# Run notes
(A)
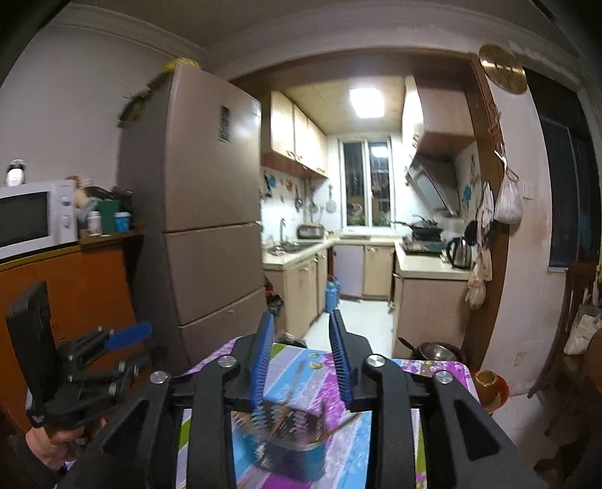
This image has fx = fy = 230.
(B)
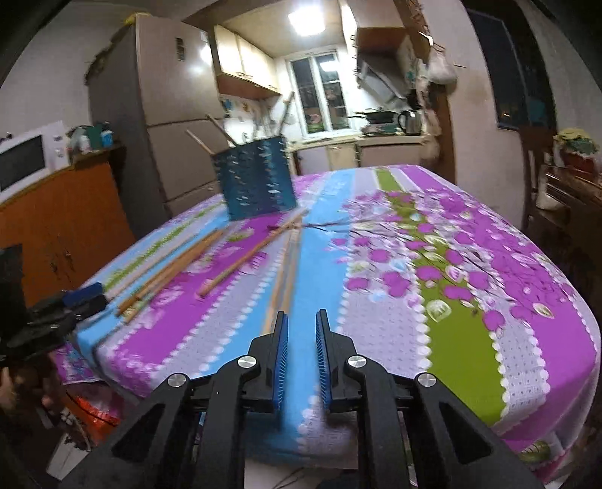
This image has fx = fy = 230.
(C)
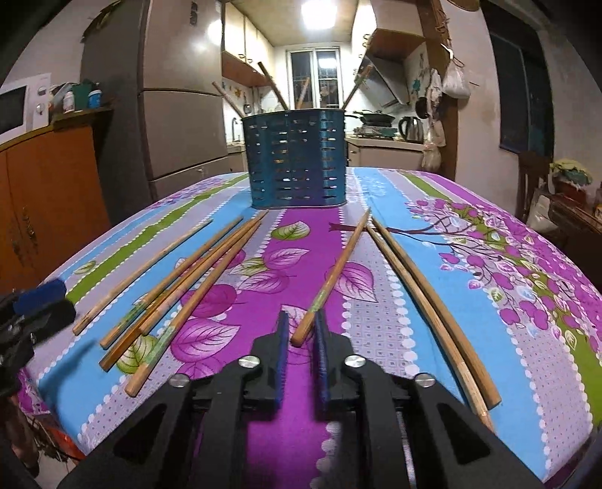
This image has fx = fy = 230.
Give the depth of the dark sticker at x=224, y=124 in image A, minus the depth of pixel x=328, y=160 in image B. -1.98 m.
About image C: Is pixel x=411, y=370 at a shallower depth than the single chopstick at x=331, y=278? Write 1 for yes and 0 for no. 1
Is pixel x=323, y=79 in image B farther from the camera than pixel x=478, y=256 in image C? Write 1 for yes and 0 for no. 1
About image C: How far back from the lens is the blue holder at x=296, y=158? Approx. 0.30 m.
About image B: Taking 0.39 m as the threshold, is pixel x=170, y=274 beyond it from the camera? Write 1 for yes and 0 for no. 0
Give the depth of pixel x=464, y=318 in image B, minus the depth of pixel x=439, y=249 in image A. -1.57 m.
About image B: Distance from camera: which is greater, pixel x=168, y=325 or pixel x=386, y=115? Pixel x=386, y=115.
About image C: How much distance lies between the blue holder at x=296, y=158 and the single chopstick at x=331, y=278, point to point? Approx. 0.20 m.
